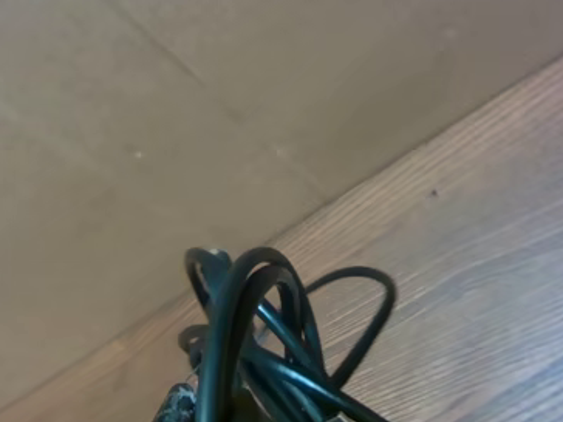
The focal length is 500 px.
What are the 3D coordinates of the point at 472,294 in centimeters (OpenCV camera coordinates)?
(17.4, 7.7, 48.2)

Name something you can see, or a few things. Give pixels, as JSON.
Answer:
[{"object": "cables", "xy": [265, 316]}]

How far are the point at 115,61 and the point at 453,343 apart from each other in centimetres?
38.9

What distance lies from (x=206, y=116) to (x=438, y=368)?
317 mm

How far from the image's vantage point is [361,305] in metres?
0.537

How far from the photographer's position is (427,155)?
0.570m

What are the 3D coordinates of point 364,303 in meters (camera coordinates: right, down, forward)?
(0.085, 0.098, 0.537)

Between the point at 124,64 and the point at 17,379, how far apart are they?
603 mm

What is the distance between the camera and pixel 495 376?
441 mm

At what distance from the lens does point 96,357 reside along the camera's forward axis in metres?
0.743

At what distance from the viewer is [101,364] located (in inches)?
28.75

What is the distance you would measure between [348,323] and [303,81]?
25.2 cm

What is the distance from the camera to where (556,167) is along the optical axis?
1.607 feet

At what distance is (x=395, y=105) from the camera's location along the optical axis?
530mm

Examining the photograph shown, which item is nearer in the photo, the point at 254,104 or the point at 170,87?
the point at 170,87

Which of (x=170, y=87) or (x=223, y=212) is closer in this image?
(x=170, y=87)

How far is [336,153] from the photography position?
0.560 metres

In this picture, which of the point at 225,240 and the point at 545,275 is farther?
the point at 225,240
